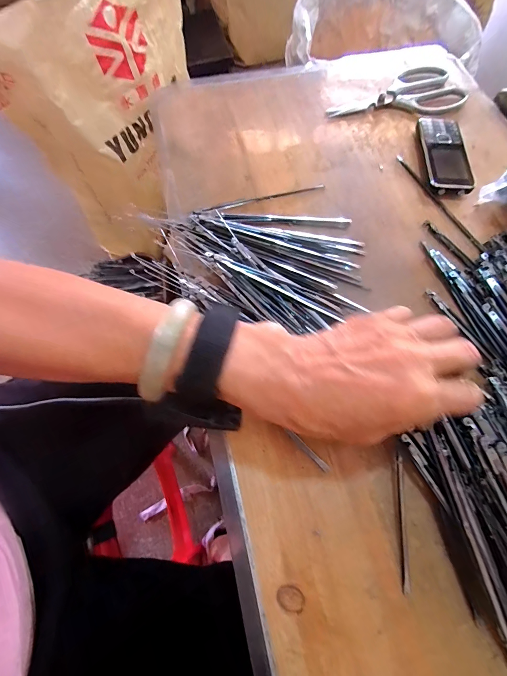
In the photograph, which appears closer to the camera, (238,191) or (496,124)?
(238,191)

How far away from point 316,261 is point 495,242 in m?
0.191

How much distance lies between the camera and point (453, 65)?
0.469 metres

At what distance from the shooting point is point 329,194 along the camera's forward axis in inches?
15.13

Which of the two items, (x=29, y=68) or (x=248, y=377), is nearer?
(x=248, y=377)

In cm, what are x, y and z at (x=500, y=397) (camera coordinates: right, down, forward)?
(20.0, 4.9, 25.3)

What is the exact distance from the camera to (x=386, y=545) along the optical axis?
24.4 centimetres

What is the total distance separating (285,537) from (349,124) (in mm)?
501

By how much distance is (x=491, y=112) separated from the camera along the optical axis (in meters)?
0.442

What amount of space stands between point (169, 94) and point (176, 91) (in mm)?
12

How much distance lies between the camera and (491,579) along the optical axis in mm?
224

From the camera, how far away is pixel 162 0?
597 millimetres

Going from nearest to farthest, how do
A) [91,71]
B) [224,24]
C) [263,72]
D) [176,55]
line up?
[263,72] → [91,71] → [176,55] → [224,24]

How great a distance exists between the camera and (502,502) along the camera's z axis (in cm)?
23.1

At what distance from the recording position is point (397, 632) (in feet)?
0.744

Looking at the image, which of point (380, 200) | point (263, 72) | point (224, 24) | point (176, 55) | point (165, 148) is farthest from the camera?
point (224, 24)

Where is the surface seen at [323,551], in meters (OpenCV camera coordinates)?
(0.055, 0.167, 0.245)

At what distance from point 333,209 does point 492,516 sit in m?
0.330

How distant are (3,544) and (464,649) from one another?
36.7 centimetres

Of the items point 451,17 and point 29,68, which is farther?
point 451,17

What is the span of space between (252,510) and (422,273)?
293mm

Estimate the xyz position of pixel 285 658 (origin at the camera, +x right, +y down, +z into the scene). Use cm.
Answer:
(2.3, 22.6, 22.0)

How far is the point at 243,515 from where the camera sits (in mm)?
252
